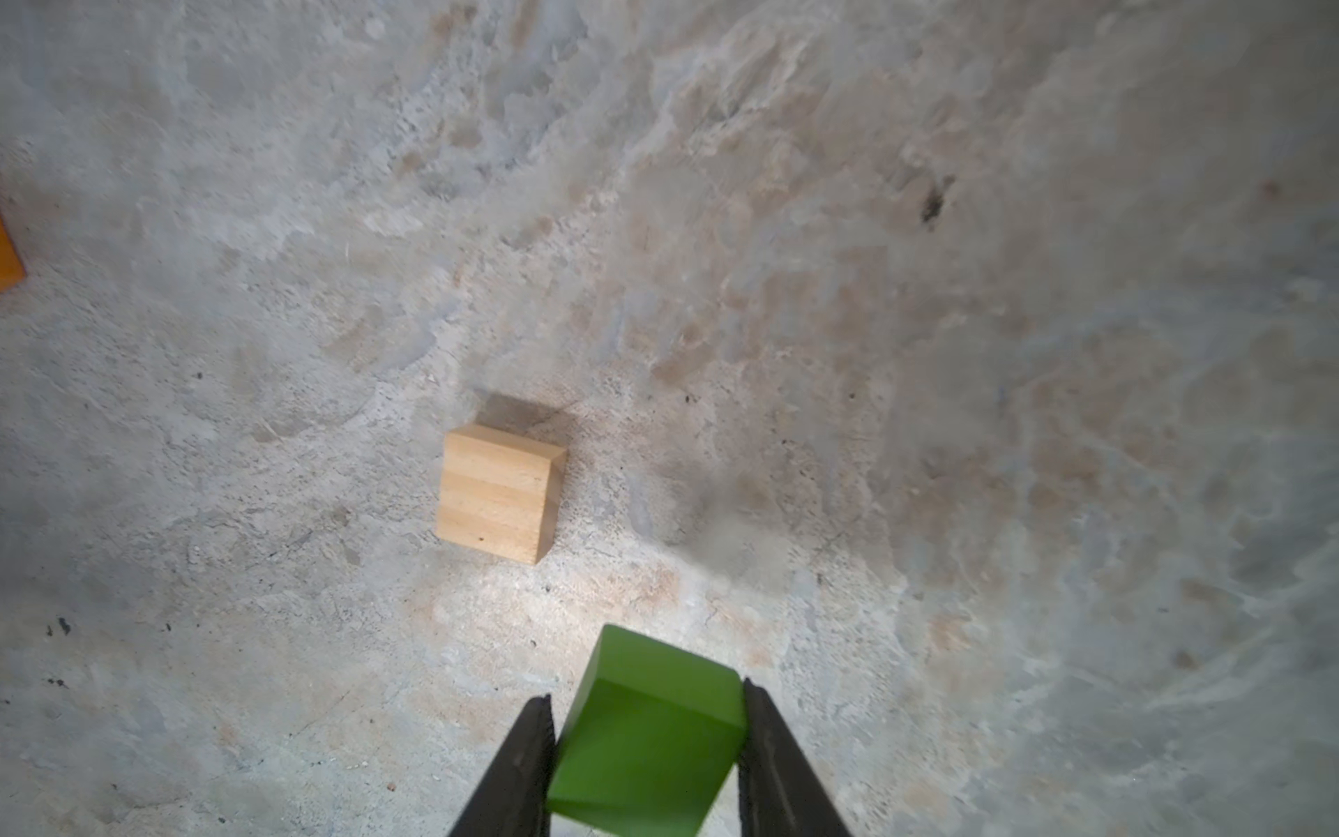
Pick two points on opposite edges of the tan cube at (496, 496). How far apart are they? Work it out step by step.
Physical size ≈ 3.1 cm
Edges: (483, 551), (513, 435)
Size in pixels = sqrt((513 - 483)^2 + (551 - 435)^2) = 120 px
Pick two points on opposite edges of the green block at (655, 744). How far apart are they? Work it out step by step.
Physical size ≈ 3.0 cm
Edges: (570, 712), (728, 772)
Size in pixels = sqrt((728 - 570)^2 + (772 - 712)^2) = 169 px
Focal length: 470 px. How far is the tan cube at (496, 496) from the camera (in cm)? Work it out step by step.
Distance from the camera = focal length * physical size / size in pixels = 470 * 3.1 / 120 = 12.1 cm
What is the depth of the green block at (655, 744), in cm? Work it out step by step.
Distance from the camera = focal length * physical size / size in pixels = 470 * 3.0 / 169 = 8.3 cm
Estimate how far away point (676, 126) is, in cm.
11.6
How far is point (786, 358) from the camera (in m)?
0.122
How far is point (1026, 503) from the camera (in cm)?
11.8
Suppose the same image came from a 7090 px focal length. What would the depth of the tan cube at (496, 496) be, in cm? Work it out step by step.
Distance from the camera = focal length * physical size / size in pixels = 7090 * 3.1 / 120 = 183.2 cm
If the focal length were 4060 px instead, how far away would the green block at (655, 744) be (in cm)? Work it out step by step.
Distance from the camera = focal length * physical size / size in pixels = 4060 * 3.0 / 169 = 72.1 cm
